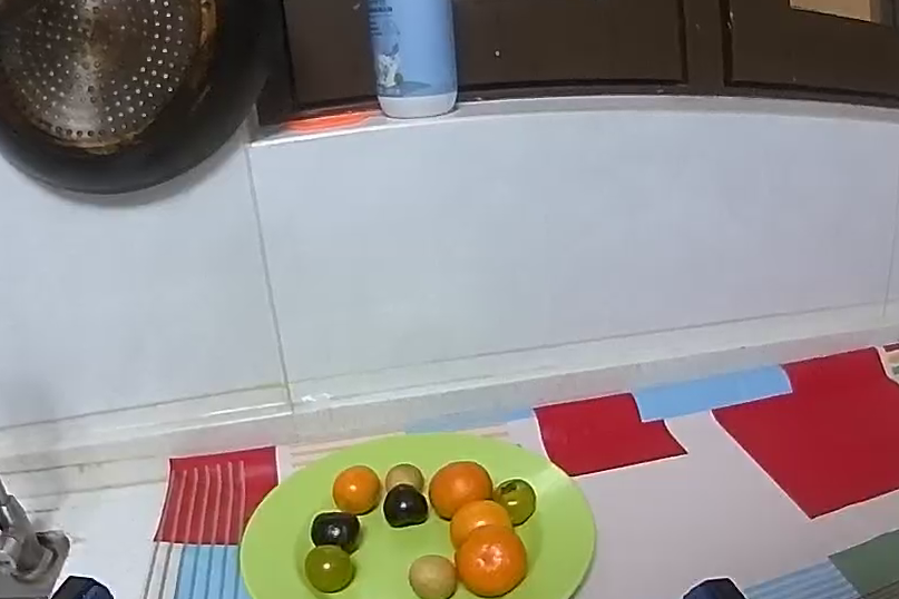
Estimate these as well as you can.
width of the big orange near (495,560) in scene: 1.5 inches
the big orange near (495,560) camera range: 14.3 inches
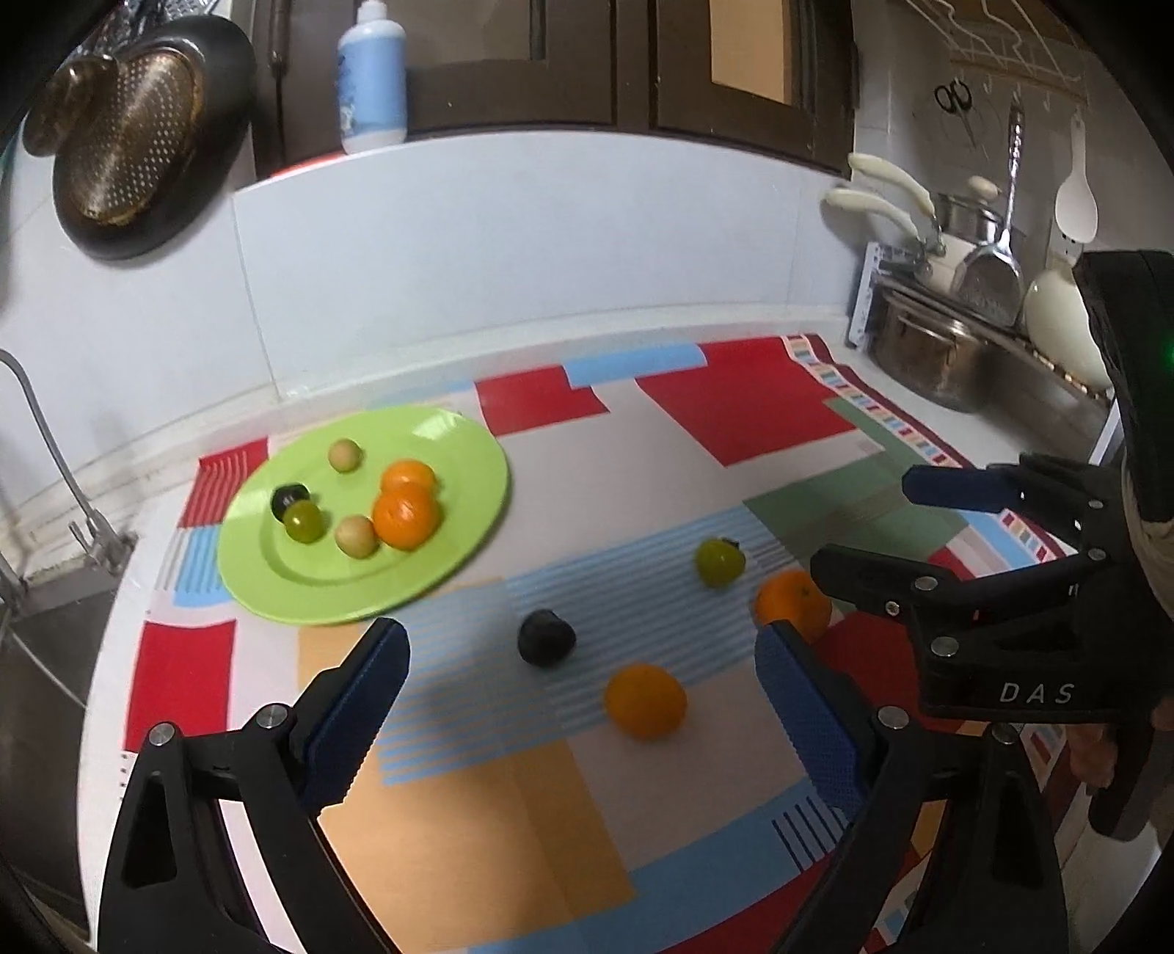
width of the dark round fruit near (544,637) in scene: 1.0 inches
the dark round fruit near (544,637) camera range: 7.7 inches
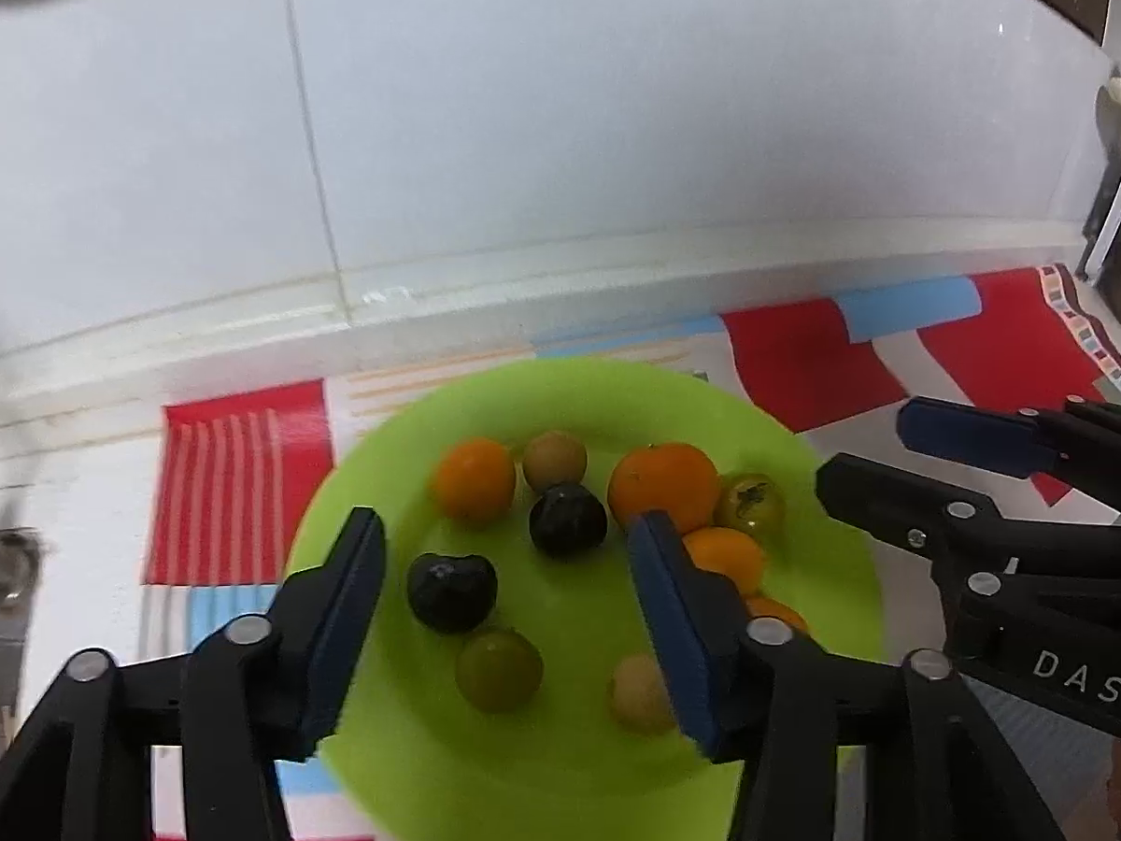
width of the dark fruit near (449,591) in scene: 1.1 inches
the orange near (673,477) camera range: 7.6 inches
